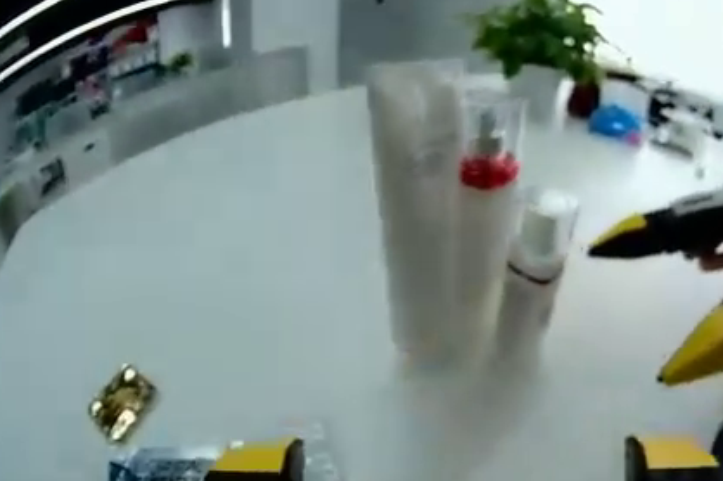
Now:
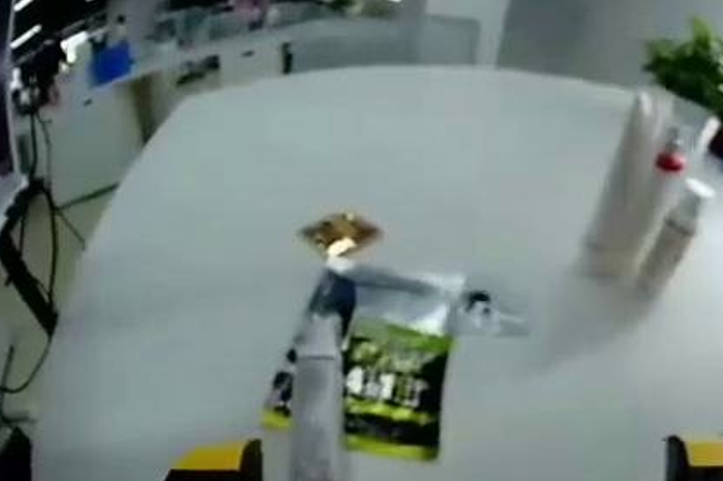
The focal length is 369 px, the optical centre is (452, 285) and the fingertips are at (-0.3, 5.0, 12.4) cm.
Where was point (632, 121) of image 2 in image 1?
[385, 134]
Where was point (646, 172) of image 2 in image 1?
[447, 200]
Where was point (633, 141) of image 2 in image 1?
[400, 160]
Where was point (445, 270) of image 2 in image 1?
[235, 432]
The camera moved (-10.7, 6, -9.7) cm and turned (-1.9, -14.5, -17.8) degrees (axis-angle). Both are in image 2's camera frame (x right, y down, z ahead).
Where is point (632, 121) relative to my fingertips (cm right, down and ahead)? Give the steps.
Match in image 1: (385, 134)
Lens distortion: too large to triangulate
Depth ≈ 23.3 cm
Right of the camera ≈ 13.4 cm
Down from the camera ≈ -12.3 cm
Offset = (right, down, depth) - fingertips = (13.4, -12.3, 23.3) - (-0.3, 5.0, 12.4) = (13.7, -17.3, 10.9) cm
Would closing now pinch that exact spot? no
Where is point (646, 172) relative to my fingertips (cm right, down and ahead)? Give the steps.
Match in image 1: (447, 200)
Lens distortion: too large to triangulate
Depth ≈ 26.7 cm
Right of the camera ≈ 16.1 cm
Down from the camera ≈ -9.5 cm
Offset = (right, down, depth) - fingertips = (16.1, -9.5, 26.7) - (-0.3, 5.0, 12.4) = (16.4, -14.5, 14.3) cm
Would closing now pinch that exact spot? no
